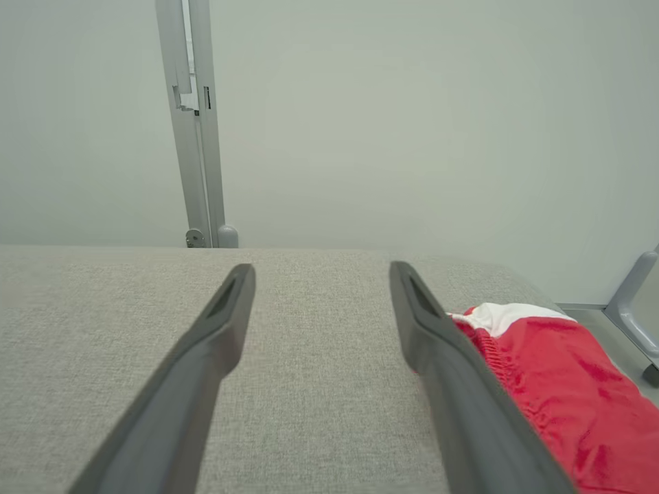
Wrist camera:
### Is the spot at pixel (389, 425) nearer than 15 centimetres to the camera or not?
No

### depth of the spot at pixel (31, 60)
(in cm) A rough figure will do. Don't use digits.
Forty-five centimetres

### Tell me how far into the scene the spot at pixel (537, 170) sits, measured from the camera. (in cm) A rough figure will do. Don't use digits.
Sixty-one centimetres

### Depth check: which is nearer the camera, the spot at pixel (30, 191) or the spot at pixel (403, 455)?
The spot at pixel (403, 455)

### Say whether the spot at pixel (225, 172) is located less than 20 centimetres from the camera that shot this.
No

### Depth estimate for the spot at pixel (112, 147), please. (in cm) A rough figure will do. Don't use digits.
Fifty-two centimetres

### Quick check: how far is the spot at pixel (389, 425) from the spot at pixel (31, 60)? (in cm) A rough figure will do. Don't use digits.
Sixty-six centimetres

